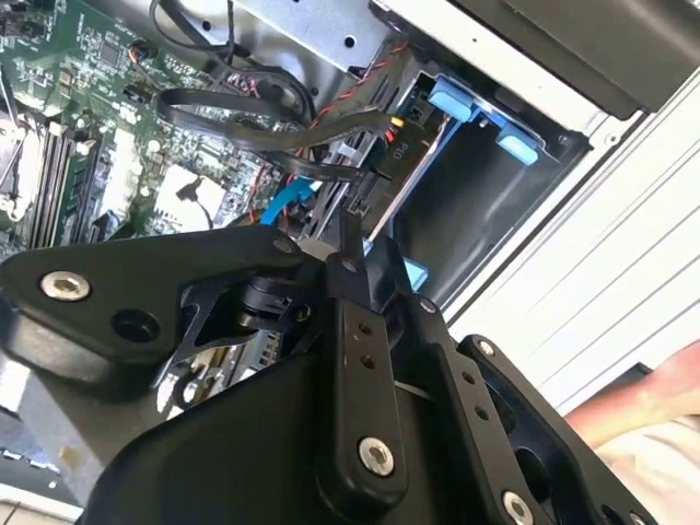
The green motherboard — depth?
33.1 cm.
